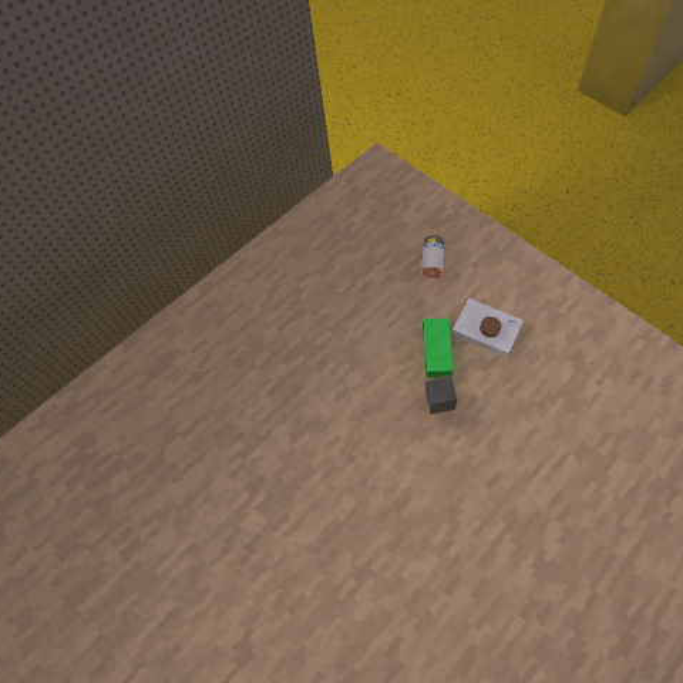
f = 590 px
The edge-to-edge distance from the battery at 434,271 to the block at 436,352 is 0.082 metres.
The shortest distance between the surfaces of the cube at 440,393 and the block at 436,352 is 0.017 metres.
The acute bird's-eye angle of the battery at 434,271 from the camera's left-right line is 82°.
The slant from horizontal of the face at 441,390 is 0°.
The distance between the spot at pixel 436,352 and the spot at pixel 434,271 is 0.139 metres.
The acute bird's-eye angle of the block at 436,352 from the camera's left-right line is 90°.
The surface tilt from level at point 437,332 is 0°.
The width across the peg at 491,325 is 0.031 metres.
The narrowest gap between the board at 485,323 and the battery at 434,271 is 0.059 metres.
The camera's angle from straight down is 29°.
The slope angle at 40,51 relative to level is 90°.
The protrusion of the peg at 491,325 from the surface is 0.010 metres.
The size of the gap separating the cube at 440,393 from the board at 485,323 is 0.079 metres.
